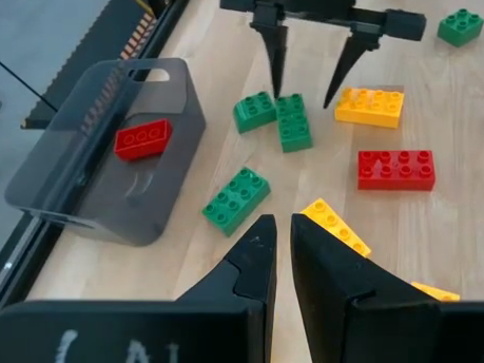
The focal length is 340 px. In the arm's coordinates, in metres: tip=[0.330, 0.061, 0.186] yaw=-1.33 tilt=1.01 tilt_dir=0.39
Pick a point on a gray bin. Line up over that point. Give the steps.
Gray bin: pixel (108, 197)
Going straight down, the gripper lands at: (321, 348)
Gap right in the picture: about -0.222 m
Gap up in the picture: about 0.164 m
Picture right, in the arm's axes = (cos(yaw), sin(yaw)) = (cos(-1.33), sin(-1.33)) = (0.238, -0.971)
Picture up, in the arm's axes = (-sin(yaw), cos(yaw)) = (0.971, 0.238)
Move = gap right * picture right + gap up * picture up = -0.222 * (0.238, -0.971) + 0.164 * (0.971, 0.238) = (0.106, 0.255) m
Target = tip + move = (0.330, 0.061) + (0.106, 0.255) = (0.436, 0.316) m
Length of the move = sqrt(0.106^2 + 0.255^2) = 0.276 m
Lined up to begin with (within 0.02 m)? 0.276 >= 0.02, so no
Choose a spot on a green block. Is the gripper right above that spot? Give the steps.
Green block: pixel (234, 203)
Going straight down, the gripper lands at: (321, 348)
Gap right in the picture: about -0.065 m
Gap up in the picture: about 0.123 m
Picture right, in the arm's axes = (cos(yaw), sin(yaw)) = (cos(-1.33), sin(-1.33)) = (0.238, -0.971)
Picture up, in the arm's axes = (-sin(yaw), cos(yaw)) = (0.971, 0.238)
Move = gap right * picture right + gap up * picture up = -0.065 * (0.238, -0.971) + 0.123 * (0.971, 0.238) = (0.104, 0.092) m
Target = tip + move = (0.330, 0.061) + (0.104, 0.092) = (0.434, 0.153) m
Length of the move = sqrt(0.104^2 + 0.092^2) = 0.139 m
Lined up (within 0.02 m)? 0.139 >= 0.02, so no
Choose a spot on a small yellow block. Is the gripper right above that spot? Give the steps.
Small yellow block: pixel (370, 108)
Going straight down, the gripper lands at: (321, 348)
Gap right in the picture: about 0.077 m
Gap up in the picture: about 0.212 m
Picture right, in the arm's axes = (cos(yaw), sin(yaw)) = (cos(-1.33), sin(-1.33)) = (0.238, -0.971)
Picture up, in the arm's axes = (-sin(yaw), cos(yaw)) = (0.971, 0.238)
Move = gap right * picture right + gap up * picture up = 0.077 * (0.238, -0.971) + 0.212 * (0.971, 0.238) = (0.224, -0.024) m
Target = tip + move = (0.330, 0.061) + (0.224, -0.024) = (0.554, 0.037) m
Length of the move = sqrt(0.224^2 + (-0.024)^2) = 0.225 m
Lined up (within 0.02 m)? 0.225 >= 0.02, so no
